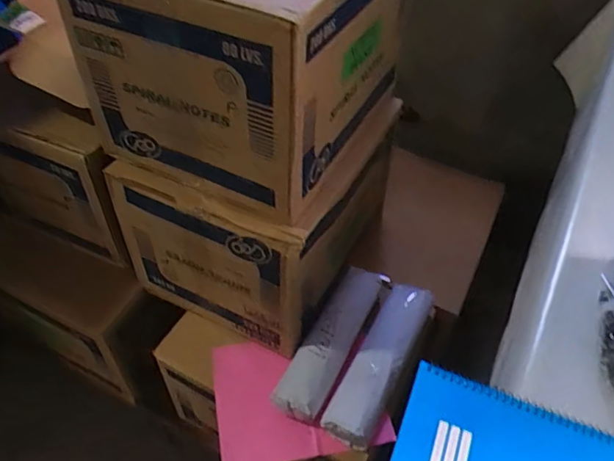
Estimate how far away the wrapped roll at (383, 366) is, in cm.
88.5
